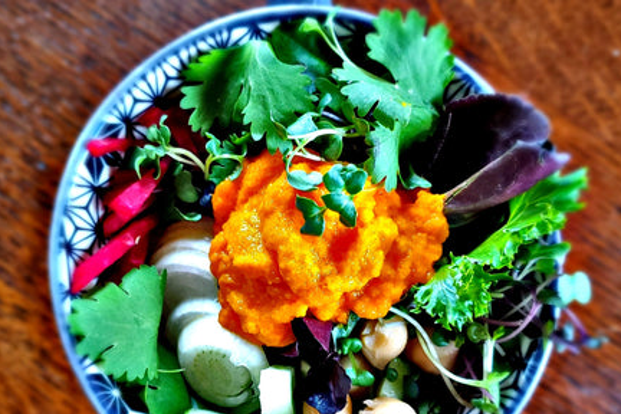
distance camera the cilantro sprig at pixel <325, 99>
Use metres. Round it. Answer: about 0.24 metres
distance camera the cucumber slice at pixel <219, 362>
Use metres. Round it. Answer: about 0.25 metres
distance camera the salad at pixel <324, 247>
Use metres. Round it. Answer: about 0.23 metres
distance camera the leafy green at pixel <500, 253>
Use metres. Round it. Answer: about 0.23 metres
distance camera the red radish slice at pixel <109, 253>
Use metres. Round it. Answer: about 0.24 metres
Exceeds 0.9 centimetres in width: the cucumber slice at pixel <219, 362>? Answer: yes
